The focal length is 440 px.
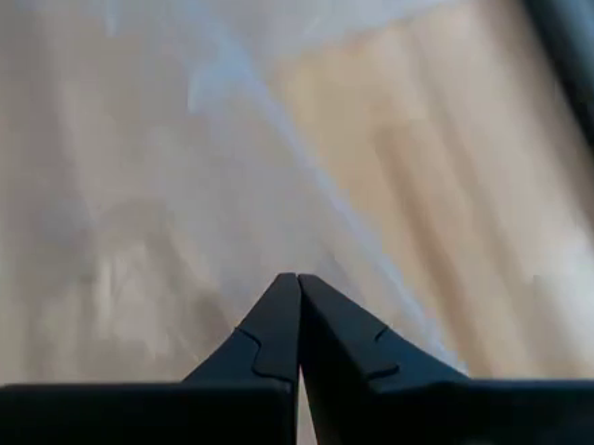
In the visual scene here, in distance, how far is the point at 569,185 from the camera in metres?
0.32

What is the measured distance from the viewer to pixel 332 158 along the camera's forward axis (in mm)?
281

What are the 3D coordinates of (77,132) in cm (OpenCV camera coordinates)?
(-12.8, -5.2, 24.4)

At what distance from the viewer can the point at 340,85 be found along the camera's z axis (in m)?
0.29

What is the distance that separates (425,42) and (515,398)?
1.071 ft

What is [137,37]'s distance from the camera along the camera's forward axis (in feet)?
0.88

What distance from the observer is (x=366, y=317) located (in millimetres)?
81

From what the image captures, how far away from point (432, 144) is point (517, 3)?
14.8cm

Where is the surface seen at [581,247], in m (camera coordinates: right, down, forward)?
(0.188, 0.017, 0.308)

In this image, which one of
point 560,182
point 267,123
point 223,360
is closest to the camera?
point 223,360

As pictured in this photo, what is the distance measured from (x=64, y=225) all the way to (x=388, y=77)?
8.95 inches

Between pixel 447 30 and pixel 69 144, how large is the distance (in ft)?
0.89

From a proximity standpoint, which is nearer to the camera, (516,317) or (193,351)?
(193,351)

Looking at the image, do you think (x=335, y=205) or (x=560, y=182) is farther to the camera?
(x=560, y=182)

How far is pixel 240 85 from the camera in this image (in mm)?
277

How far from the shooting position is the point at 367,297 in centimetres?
26.6

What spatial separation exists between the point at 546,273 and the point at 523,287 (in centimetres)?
2.1

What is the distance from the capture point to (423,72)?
313mm

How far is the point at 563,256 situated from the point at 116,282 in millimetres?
282

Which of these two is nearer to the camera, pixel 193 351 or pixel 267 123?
pixel 193 351

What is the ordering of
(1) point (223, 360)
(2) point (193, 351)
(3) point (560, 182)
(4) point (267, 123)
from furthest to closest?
(3) point (560, 182), (4) point (267, 123), (2) point (193, 351), (1) point (223, 360)

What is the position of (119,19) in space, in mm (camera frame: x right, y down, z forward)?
(-113, -130, 268)

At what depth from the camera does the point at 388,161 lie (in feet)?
0.95
